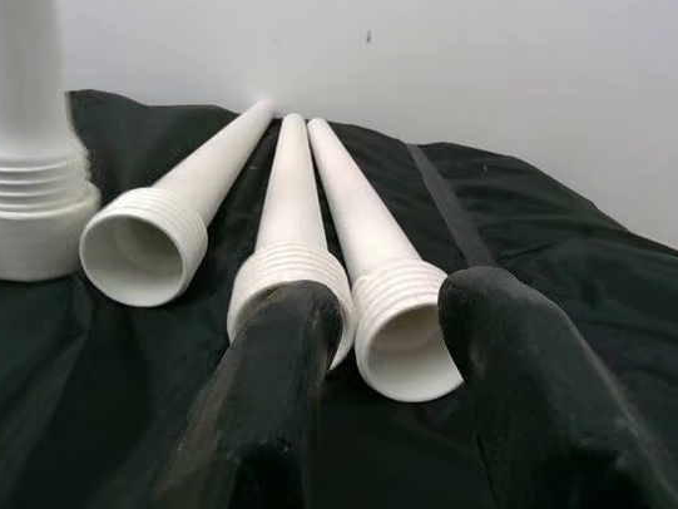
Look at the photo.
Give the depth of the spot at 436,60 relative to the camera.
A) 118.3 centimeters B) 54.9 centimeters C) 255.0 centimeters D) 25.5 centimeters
B)
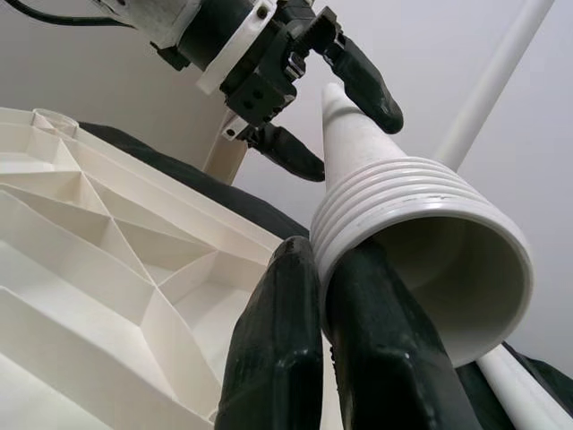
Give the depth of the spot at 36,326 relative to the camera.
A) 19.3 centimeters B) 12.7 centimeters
A)
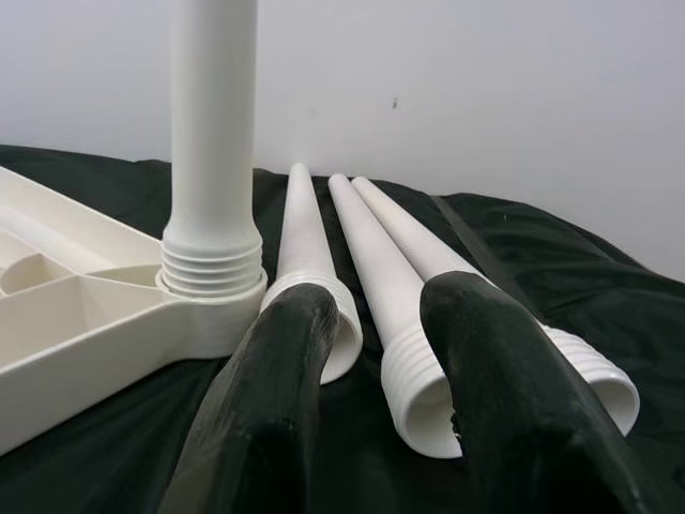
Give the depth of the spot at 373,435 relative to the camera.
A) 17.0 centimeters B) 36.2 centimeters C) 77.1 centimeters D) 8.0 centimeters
A)
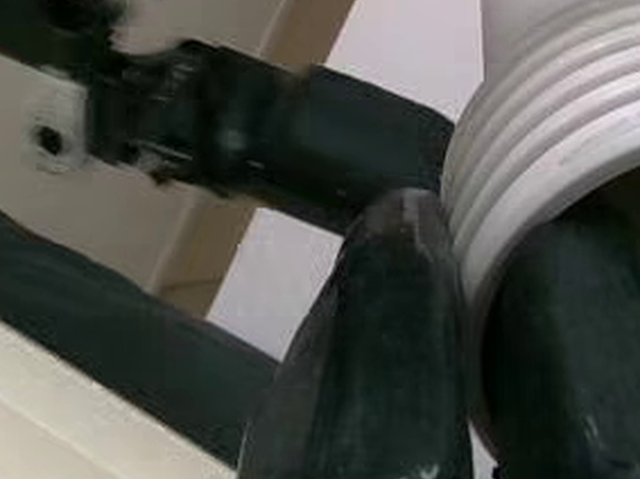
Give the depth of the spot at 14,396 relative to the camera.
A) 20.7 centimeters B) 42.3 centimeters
B)
